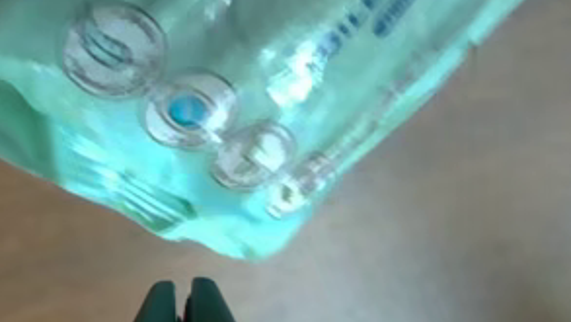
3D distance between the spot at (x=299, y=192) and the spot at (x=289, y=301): 8 centimetres
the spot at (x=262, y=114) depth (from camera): 10 centimetres
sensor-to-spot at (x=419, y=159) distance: 18 centimetres
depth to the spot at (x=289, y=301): 19 centimetres
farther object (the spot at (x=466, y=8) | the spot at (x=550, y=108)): the spot at (x=550, y=108)
